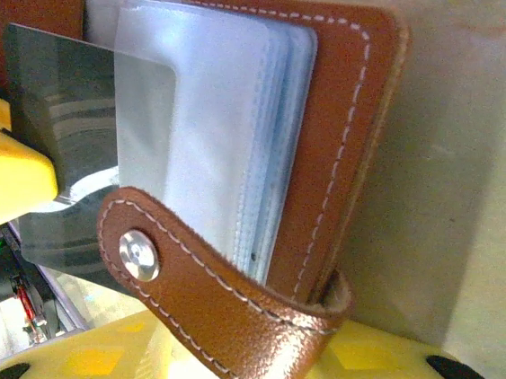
Which is nearer the fingertip pads, the brown card holder at (335, 149) or the dark credit card at (57, 104)? -> the brown card holder
